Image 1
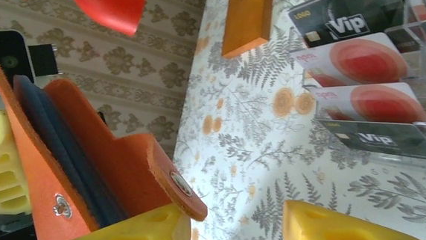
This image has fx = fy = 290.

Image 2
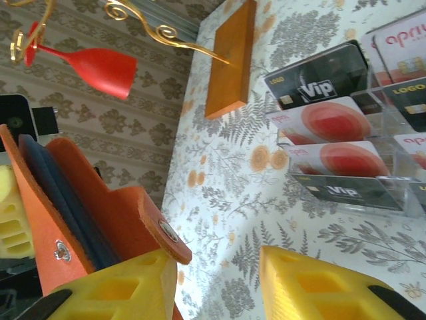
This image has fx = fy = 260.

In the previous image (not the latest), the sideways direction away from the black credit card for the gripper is left.
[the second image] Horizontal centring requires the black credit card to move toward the left.
